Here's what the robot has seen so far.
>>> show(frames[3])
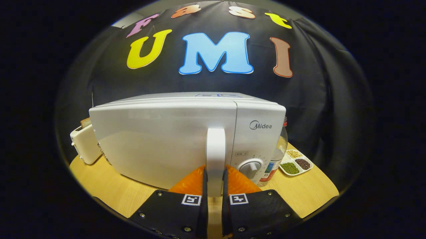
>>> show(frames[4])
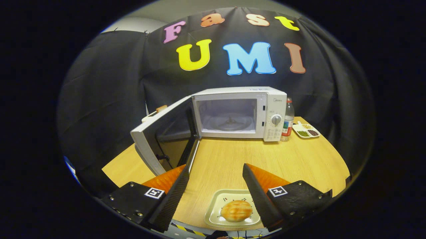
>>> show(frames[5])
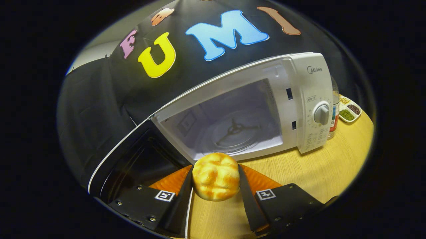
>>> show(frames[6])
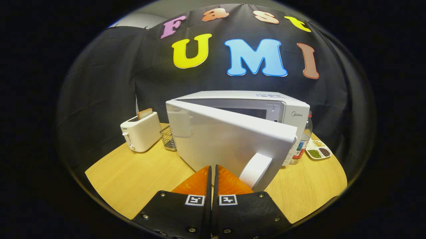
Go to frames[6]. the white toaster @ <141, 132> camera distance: 16 in
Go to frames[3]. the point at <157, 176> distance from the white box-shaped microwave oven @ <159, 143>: 4 in
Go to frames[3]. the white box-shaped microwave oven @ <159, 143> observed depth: 5 in
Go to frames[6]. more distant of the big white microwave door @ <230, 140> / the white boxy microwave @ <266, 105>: the white boxy microwave
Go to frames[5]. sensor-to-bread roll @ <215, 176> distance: 4 in
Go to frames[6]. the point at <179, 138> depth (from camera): 12 in
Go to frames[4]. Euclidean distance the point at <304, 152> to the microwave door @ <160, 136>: 20 in
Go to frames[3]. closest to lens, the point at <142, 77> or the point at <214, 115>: the point at <214, 115>
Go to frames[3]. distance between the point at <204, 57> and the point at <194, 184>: 21 in
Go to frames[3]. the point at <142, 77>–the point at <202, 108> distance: 23 in
